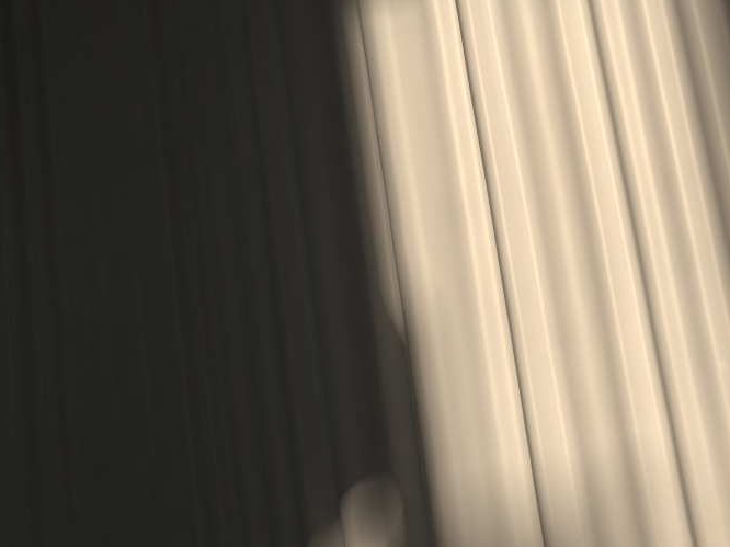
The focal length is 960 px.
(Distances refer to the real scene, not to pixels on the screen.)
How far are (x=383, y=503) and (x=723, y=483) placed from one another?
5.56 ft

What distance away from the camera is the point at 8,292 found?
6.69m

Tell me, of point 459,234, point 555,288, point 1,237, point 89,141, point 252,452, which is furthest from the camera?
point 1,237

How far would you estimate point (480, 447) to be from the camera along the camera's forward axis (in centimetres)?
461

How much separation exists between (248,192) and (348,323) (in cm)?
108

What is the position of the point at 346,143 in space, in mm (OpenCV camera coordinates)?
(-97, -697, 5333)

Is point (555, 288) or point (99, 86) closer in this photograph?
point (555, 288)

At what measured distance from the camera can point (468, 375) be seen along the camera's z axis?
473 cm

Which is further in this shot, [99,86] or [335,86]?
[99,86]

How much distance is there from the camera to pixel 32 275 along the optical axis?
6757mm

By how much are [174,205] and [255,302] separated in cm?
94

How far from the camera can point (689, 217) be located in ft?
14.0

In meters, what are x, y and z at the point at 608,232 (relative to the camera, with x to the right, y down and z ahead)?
(1.12, -0.18, 4.47)

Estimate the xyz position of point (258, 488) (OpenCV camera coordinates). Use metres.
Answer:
(-0.60, 1.21, 5.34)

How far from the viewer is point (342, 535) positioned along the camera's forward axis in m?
4.93

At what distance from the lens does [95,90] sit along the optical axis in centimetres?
656

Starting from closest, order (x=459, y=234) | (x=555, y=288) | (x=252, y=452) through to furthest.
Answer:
(x=555, y=288)
(x=459, y=234)
(x=252, y=452)

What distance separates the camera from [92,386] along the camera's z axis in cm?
615

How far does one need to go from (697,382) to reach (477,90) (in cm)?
180

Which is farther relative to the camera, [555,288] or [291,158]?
[291,158]

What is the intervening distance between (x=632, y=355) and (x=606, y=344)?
129mm

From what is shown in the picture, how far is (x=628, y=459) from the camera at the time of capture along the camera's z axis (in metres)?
4.19

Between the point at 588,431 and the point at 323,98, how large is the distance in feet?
7.92
